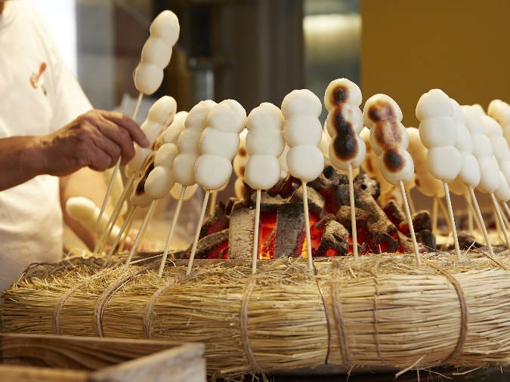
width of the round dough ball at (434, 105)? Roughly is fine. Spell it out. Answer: five centimetres
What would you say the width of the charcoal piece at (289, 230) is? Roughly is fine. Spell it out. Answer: four centimetres
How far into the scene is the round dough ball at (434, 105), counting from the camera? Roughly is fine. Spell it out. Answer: one hundred forty-three centimetres
